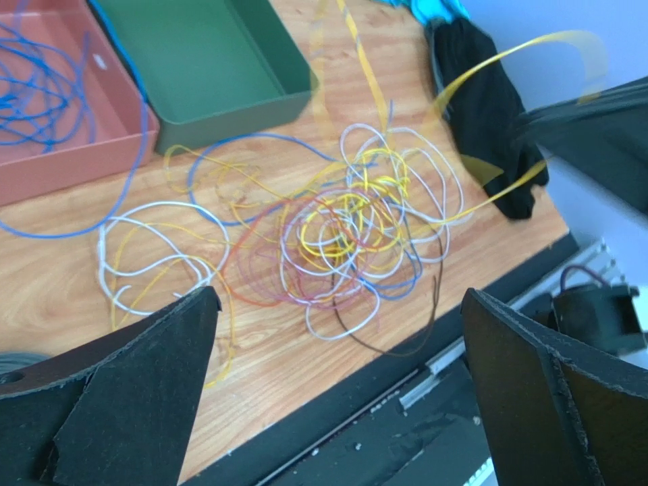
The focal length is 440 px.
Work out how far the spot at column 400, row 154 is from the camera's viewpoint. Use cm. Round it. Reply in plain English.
The range from the camera to the spot at column 400, row 154 is 58 centimetres.

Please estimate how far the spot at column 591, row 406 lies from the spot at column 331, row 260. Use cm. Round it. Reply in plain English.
Taking depth into account, the spot at column 591, row 406 and the spot at column 331, row 260 are 40 centimetres apart.

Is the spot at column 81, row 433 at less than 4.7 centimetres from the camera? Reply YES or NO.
NO.

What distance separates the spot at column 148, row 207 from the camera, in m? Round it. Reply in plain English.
From the lens, the spot at column 148, row 207 is about 0.40 metres away.

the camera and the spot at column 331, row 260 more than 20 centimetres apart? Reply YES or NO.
YES.

